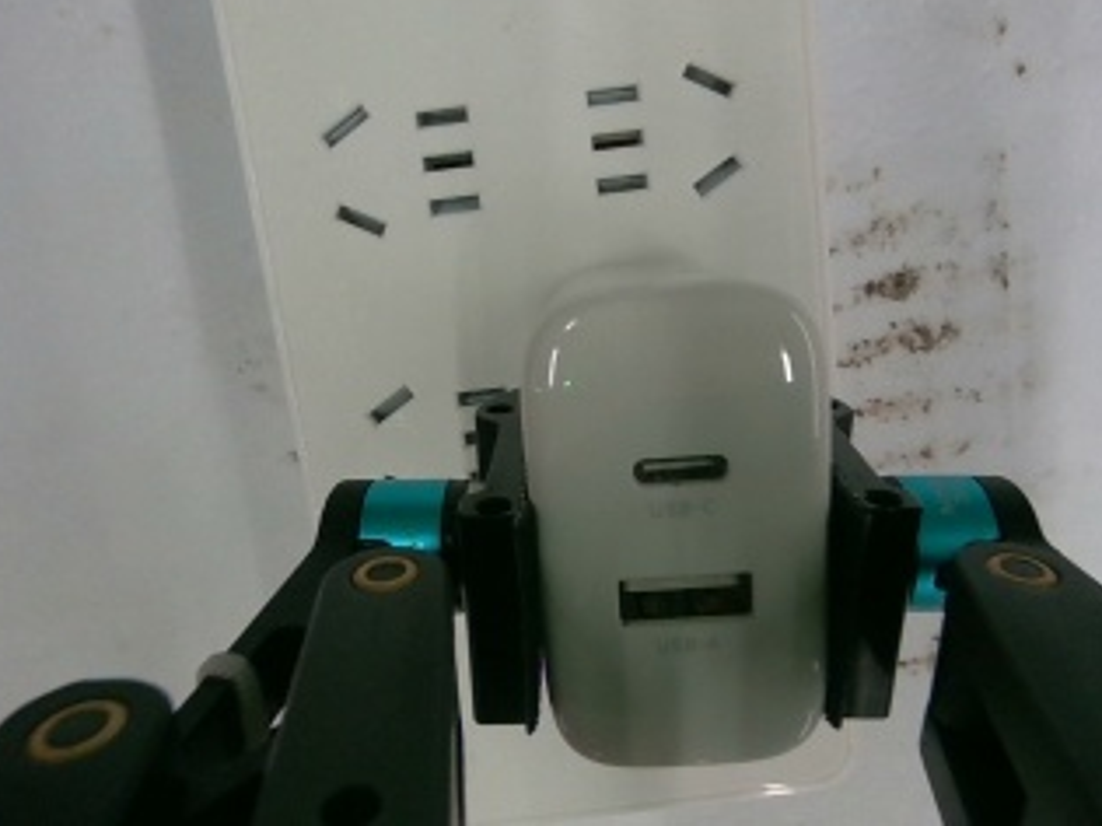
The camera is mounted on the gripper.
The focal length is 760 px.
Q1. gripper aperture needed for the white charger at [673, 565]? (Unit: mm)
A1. 29 millimeters

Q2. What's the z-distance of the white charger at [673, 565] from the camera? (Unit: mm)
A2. 78 millimeters

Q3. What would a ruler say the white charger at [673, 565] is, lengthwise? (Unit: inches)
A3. 2.0 inches

